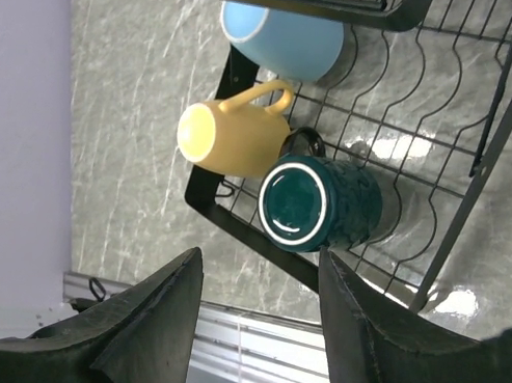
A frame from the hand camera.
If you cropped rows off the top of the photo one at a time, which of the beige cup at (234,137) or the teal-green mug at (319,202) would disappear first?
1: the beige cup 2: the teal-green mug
1

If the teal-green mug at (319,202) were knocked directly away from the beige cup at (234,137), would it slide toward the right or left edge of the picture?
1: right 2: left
1

